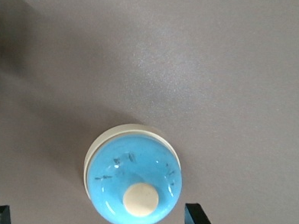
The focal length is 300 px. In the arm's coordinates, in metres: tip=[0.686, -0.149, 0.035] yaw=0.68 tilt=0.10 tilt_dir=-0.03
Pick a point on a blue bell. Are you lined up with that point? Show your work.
Blue bell: at (134, 177)
Where the gripper would land: (97, 199)
Error right in the image ≈ 0.022 m
Error up in the image ≈ 0.016 m
Image right, in the arm's axes = (cos(yaw), sin(yaw)) = (cos(0.68), sin(0.68)) = (0.778, 0.629)
Image up, in the arm's axes = (-sin(yaw), cos(yaw)) = (-0.629, 0.778)
Move = error right · image right + error up · image up = 0.022 · (0.778, 0.629) + 0.016 · (-0.629, 0.778) = (0.007, 0.026) m
Goal = tip + move = (0.686, -0.149) + (0.007, 0.026) = (0.693, -0.123) m
Distance to move = √(0.007² + 0.026²) = 0.027 m
Lined up (within 0.02 m)? 0.027 ≥ 0.02, so no
